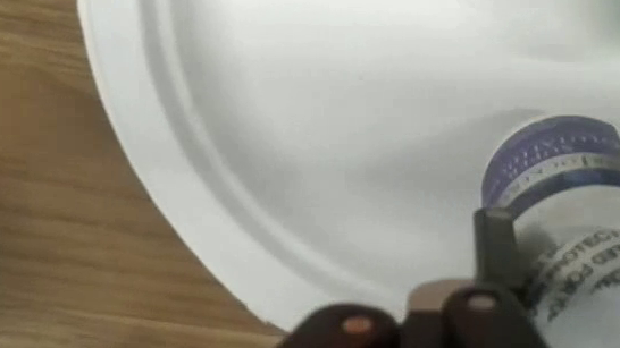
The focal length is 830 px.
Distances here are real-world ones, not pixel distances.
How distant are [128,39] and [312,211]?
0.070 m

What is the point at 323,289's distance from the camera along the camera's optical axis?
24.7 cm

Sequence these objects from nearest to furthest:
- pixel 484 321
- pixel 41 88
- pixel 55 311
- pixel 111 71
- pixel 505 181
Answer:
1. pixel 484 321
2. pixel 505 181
3. pixel 111 71
4. pixel 41 88
5. pixel 55 311

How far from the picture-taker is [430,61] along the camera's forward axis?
0.773 ft

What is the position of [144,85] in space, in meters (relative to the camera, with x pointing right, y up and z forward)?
(-0.043, 0.024, 0.233)

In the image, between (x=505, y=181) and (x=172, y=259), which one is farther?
(x=172, y=259)

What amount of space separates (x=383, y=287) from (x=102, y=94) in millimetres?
95

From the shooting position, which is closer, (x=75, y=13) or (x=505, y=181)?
(x=505, y=181)

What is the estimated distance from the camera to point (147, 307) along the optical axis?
0.279 m

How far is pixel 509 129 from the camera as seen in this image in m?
0.237

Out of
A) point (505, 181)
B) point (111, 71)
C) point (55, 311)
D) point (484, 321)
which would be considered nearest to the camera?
point (484, 321)

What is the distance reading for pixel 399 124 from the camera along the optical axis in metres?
0.243

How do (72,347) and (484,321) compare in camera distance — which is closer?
(484,321)

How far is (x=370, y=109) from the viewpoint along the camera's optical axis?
24.3 centimetres

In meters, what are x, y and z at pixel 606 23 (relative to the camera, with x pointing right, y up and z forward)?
(0.083, 0.042, 0.222)

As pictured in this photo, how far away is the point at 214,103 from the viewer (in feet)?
0.795

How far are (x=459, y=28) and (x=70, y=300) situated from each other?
15.1 cm

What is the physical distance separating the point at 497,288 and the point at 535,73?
12.0 cm

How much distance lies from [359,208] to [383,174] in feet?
0.042

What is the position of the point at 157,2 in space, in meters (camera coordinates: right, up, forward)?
(-0.039, 0.045, 0.228)

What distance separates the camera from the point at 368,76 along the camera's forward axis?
240 millimetres

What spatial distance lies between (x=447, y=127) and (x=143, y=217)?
9.8cm

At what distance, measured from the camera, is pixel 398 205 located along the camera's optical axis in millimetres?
250
